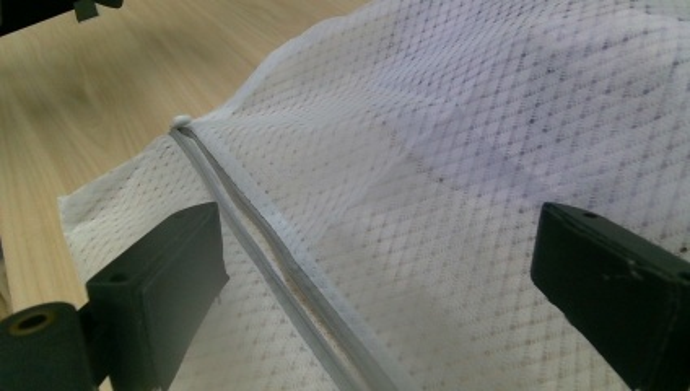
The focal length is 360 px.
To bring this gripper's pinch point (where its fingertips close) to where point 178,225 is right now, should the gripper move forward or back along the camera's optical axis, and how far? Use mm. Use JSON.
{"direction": "back", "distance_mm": 29}

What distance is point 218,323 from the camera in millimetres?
154

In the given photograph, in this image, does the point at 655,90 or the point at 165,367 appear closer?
the point at 165,367

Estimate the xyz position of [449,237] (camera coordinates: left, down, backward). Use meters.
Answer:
(-0.047, 0.019, -0.157)

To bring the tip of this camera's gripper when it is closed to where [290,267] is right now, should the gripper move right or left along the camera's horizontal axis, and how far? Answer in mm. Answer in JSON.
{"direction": "left", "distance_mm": 34}

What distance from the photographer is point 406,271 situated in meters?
0.15

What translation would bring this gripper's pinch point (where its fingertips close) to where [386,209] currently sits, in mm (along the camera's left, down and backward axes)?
(-11, 0, -59)

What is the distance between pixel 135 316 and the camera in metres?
0.06

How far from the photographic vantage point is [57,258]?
19.6cm

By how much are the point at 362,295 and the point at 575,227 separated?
9.4cm

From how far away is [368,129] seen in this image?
0.672 feet

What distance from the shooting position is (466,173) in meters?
0.17

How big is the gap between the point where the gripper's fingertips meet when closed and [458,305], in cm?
6.2

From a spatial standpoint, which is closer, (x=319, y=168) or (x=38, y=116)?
(x=319, y=168)

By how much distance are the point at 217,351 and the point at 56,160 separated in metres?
0.20

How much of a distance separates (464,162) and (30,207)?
0.26 meters

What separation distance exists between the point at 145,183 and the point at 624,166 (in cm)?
24.5

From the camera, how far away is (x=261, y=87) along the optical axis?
0.23m

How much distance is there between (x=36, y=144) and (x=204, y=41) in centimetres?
15.0

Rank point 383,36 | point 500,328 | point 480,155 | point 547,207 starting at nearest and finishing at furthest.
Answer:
point 547,207 < point 500,328 < point 480,155 < point 383,36

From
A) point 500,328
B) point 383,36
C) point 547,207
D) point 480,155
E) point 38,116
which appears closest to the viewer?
point 547,207

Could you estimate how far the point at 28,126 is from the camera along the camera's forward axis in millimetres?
268

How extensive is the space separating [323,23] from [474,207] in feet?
0.54

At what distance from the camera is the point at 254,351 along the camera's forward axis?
146 millimetres

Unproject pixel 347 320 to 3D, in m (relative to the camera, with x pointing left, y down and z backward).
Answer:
(-0.001, 0.053, -0.151)

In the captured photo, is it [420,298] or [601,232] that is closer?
[601,232]

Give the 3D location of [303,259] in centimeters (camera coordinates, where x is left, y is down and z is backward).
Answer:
(1.9, 3.1, -16.8)
